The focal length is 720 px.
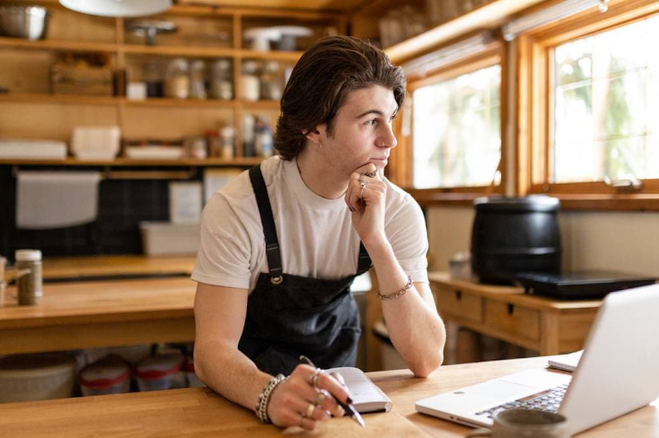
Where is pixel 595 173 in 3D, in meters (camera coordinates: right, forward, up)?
(1.12, 3.04, 0.19)

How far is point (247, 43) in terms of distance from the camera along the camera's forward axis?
5013mm

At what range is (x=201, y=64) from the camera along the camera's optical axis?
4897 mm

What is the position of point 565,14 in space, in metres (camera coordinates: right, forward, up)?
(0.94, 2.90, 0.82)

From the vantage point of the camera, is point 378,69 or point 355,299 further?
point 355,299

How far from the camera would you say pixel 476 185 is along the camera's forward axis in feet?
12.8

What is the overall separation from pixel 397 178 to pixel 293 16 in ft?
4.36

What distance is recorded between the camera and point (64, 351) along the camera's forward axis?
9.53 ft

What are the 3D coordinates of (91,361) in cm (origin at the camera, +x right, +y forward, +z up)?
(-102, 308, -61)

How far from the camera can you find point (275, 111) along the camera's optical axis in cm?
516

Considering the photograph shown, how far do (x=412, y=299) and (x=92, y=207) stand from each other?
3.49 meters

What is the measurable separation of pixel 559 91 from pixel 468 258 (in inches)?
34.3

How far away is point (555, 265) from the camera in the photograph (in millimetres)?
2856

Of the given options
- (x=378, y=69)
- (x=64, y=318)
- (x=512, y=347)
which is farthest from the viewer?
(x=512, y=347)

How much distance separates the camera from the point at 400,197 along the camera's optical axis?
1793mm

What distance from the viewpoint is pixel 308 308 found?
179 centimetres

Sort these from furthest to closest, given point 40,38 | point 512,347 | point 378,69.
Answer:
point 40,38 → point 512,347 → point 378,69

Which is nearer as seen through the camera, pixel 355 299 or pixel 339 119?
pixel 339 119

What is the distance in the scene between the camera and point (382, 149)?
5.45 feet

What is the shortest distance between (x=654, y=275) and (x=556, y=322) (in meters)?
0.45

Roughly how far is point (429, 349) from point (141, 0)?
6.87 ft

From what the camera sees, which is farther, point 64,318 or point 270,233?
point 64,318

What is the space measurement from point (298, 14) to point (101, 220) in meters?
1.93
